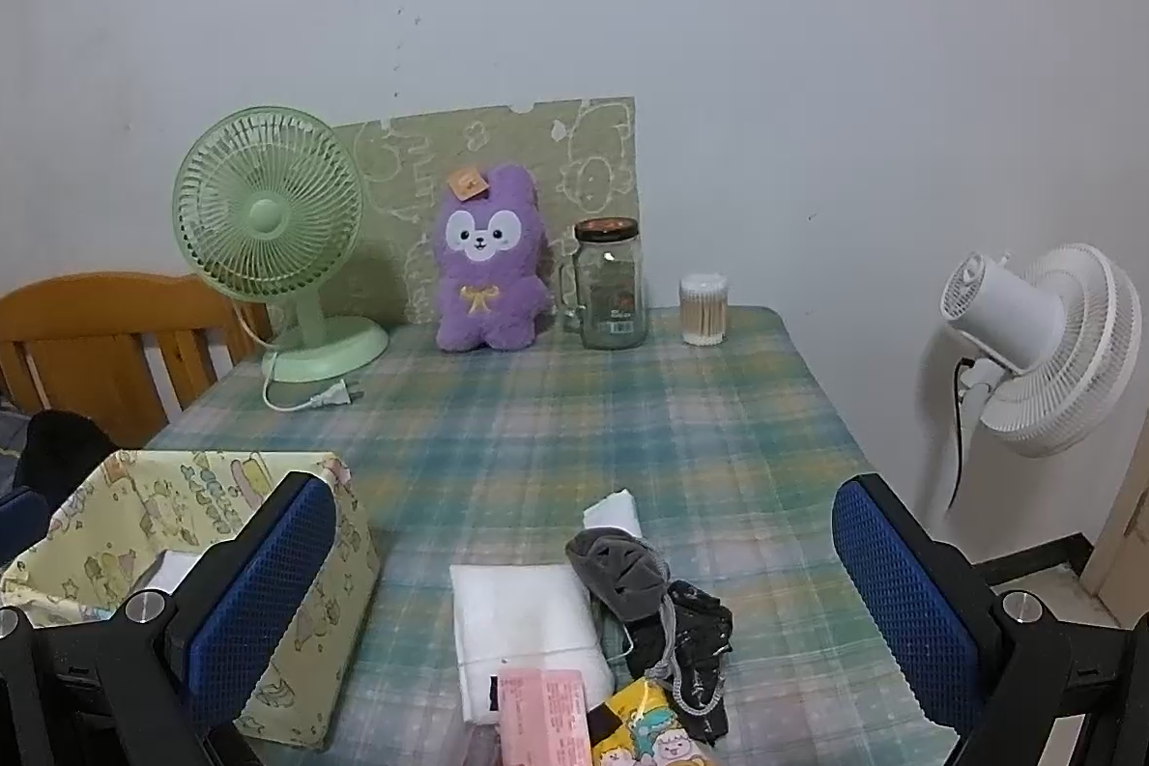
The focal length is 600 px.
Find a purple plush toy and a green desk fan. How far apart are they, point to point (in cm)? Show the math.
Purple plush toy: at (490, 242), depth ≈ 68.9 cm
Green desk fan: at (270, 190), depth ≈ 55.1 cm
Difference across the image ≈ 22.2 cm
Depth difference = 68.9 − 55.1 = 13.8 cm
Straight-line distance = √(difference across the image² + depth difference²) = √(22.2² + 13.8²) = 26.1 cm
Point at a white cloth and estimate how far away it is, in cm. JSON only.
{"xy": [517, 617], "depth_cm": 26.8}
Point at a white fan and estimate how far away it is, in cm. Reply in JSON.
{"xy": [1059, 329], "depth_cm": 56.3}
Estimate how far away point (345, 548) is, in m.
0.309
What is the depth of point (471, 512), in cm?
42.6
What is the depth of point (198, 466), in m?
0.331
